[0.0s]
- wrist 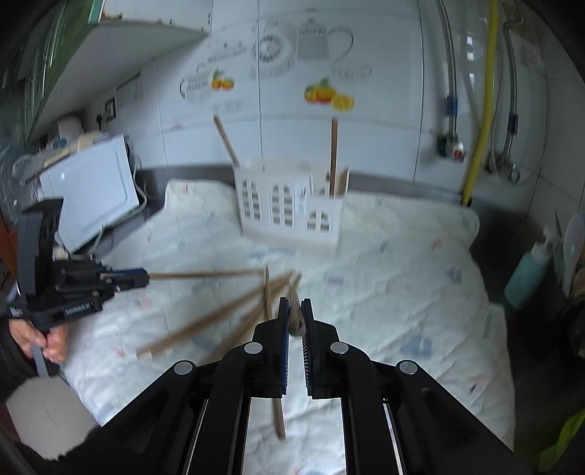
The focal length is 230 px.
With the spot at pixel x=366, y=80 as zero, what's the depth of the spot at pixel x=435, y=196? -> 5.8 cm
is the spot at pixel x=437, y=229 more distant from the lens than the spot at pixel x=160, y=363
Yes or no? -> Yes
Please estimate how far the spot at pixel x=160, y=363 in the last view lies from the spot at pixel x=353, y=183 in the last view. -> 44.7 cm
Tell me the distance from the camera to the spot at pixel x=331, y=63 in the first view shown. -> 31.7 cm
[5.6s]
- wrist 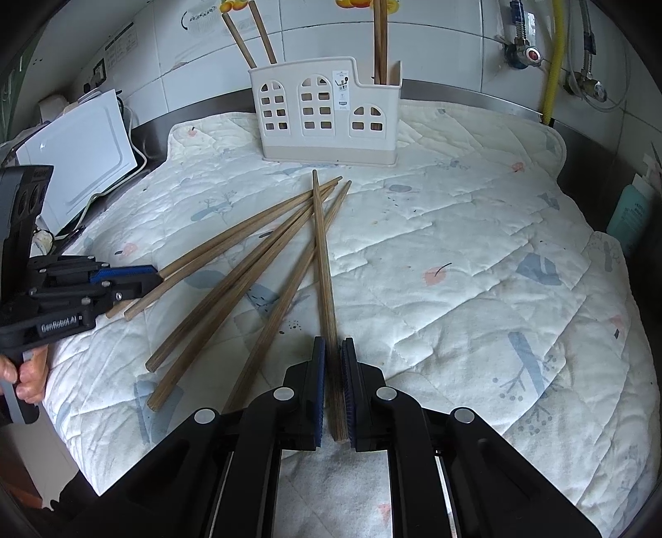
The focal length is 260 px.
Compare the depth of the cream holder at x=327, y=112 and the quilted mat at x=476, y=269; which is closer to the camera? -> The quilted mat
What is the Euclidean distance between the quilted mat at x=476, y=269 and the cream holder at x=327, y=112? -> 24.4 cm
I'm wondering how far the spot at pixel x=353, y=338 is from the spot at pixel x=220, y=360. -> 7.4 cm
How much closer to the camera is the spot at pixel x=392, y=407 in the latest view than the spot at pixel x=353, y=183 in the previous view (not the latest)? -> 36.1 cm
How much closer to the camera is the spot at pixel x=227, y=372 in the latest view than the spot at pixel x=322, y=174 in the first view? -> 25.2 cm
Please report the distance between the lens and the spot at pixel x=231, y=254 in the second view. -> 18.9 cm
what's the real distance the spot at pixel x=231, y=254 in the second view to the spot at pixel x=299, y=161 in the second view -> 19.5 cm
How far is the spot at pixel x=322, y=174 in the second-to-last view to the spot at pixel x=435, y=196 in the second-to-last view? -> 23.4 cm
